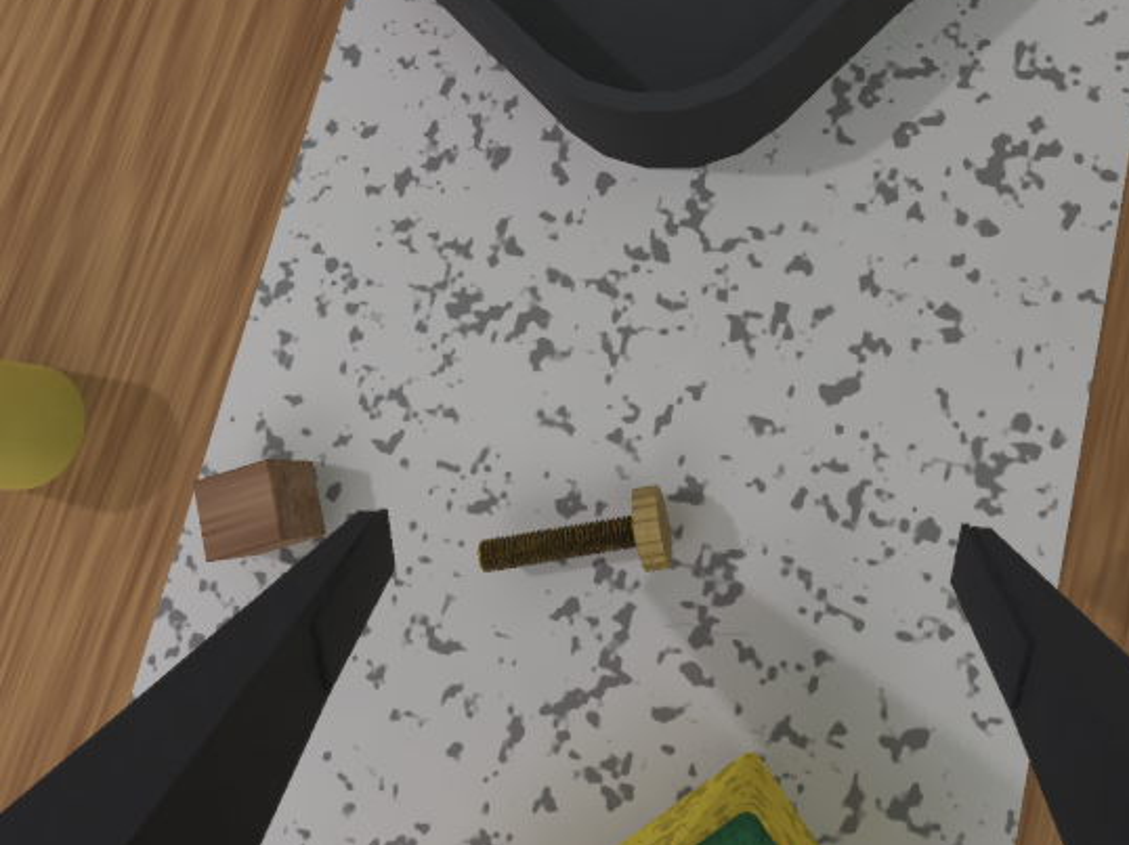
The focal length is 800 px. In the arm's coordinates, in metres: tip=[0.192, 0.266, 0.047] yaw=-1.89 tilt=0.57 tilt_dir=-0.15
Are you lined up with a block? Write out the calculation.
Block: at (259, 508)
Spot straight below the gripper: (694, 530)
Gap right in the picture ≈ -0.100 m
Gap up in the picture ≈ 0.003 m
Picture right, in the arm's axes = (cos(yaw), sin(yaw)) = (cos(-1.89), sin(-1.89)) = (-0.314, -0.949)
Picture up, in the arm's axes = (-sin(yaw), cos(yaw)) = (0.949, -0.314)
Move = gap right × picture right + gap up × picture up = -0.100 × (-0.314, -0.949) + 0.003 × (0.949, -0.314) = (0.034, 0.094) m
New position = tip + move = (0.192, 0.266) + (0.034, 0.094) = (0.226, 0.360) m
Distance to move = √(0.034² + 0.094²) = 0.100 m
Lined up (within 0.02 m)? 0.100 ≥ 0.02, so no
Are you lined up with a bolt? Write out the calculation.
Bolt: at (592, 537)
Spot straight below the gripper: (694, 530)
Gap right in the picture ≈ -0.022 m
Gap up in the picture ≈ -0.002 m
Picture right, in the arm's axes = (cos(yaw), sin(yaw)) = (cos(-1.89), sin(-1.89)) = (-0.314, -0.949)
Picture up, in the arm's axes = (-sin(yaw), cos(yaw)) = (0.949, -0.314)
Move = gap right × picture right + gap up × picture up = -0.022 × (-0.314, -0.949) + (-0.002) × (0.949, -0.314) = (0.005, 0.022) m
New position = tip + move = (0.192, 0.266) + (0.005, 0.022) = (0.197, 0.288) m
Distance to move = √(0.005² + 0.022²) = 0.023 m
Lined up (within 0.02 m)? 0.023 ≥ 0.02, so no
